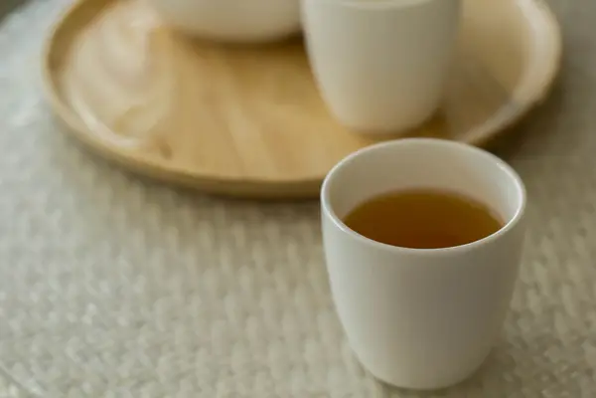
In this photo, does the cup rim seen at column 425, row 251 lie less than 700 millimeters from the point the shot was taken from?
[A] Yes [B] No
Answer:
A
Estimate the camera's range to the spot at column 11, row 231.
[A] 298 millimeters [B] 550 millimeters
Answer:
B
Tell me how far into the scene the amber tea liquid seen at column 423, row 219 sits, measured from the camera.
[A] 265 millimeters [B] 151 millimeters [C] 464 millimeters
Answer:
C
